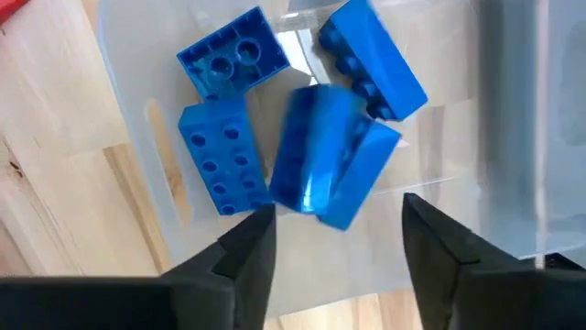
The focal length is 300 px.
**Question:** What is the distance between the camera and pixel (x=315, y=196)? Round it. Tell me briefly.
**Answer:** Roughly 6 in.

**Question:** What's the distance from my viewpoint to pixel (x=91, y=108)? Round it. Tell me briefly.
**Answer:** Pixel (x=91, y=108) sits about 7 in away.

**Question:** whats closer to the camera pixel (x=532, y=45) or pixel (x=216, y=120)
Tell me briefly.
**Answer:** The nearer one is pixel (x=216, y=120).

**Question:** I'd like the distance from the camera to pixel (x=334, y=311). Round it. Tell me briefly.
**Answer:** Around 9 in.

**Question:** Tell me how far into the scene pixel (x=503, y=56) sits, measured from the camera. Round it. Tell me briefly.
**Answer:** Roughly 7 in.

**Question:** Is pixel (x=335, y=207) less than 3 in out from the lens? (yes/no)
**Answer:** No.

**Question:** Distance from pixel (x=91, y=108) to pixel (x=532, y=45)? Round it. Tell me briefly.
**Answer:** About 10 in apart.

